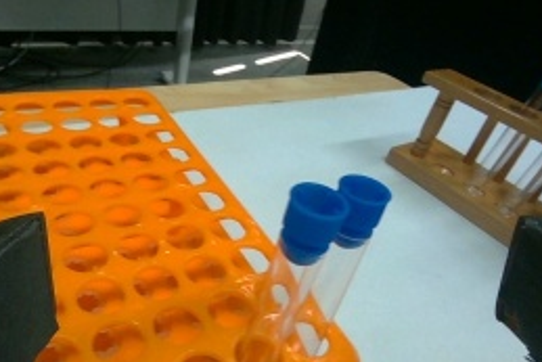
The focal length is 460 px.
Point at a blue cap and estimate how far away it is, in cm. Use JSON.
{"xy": [317, 212], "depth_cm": 12.6}
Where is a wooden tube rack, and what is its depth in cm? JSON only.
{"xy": [430, 164], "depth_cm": 38.9}
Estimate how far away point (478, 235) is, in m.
0.343
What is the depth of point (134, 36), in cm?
218.3
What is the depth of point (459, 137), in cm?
48.3
